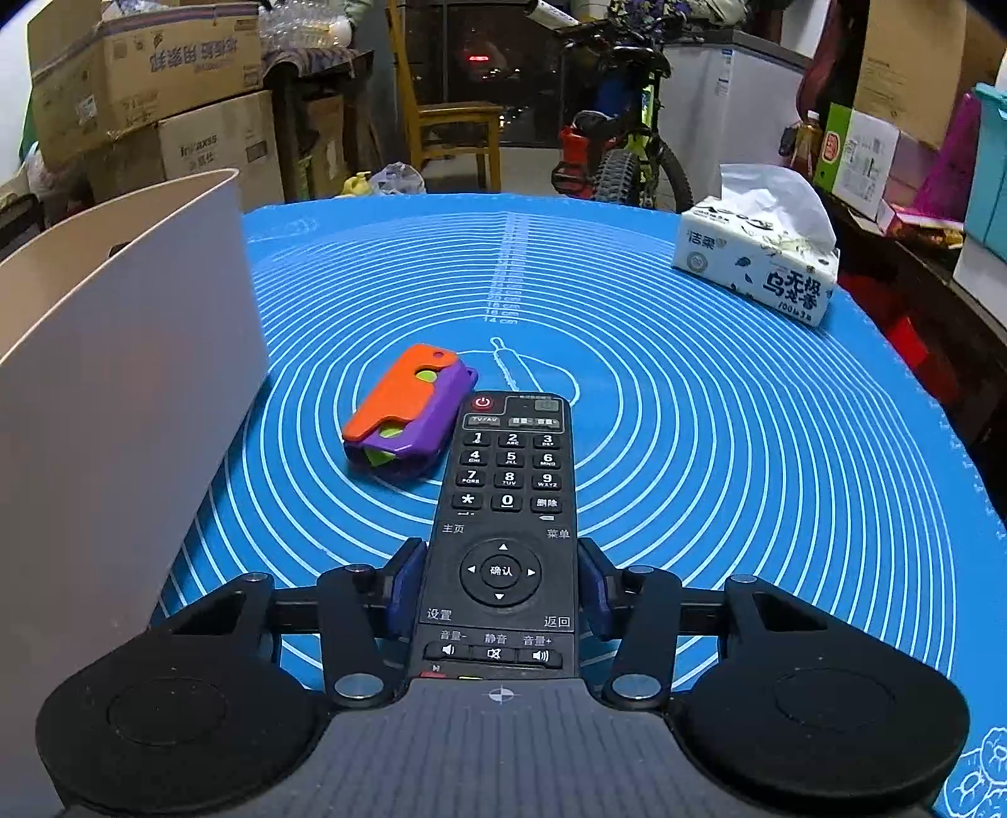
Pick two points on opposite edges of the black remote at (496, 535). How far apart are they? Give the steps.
Actual size ≈ 4.3 cm
Opposite edges: (430, 534), (576, 537)
Size in pixels = √((576 − 430)² + (537 − 534)²) = 146 px
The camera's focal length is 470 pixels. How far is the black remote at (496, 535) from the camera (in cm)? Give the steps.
Distance from the camera = focal length × actual size ÷ size in pixels = 470 × 4.3 ÷ 146 = 13.8 cm
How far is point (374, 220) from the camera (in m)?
0.42
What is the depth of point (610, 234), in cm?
39.7
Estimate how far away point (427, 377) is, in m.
0.21
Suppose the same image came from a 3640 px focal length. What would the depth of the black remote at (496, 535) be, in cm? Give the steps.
Distance from the camera = focal length × actual size ÷ size in pixels = 3640 × 4.3 ÷ 146 = 107.2 cm
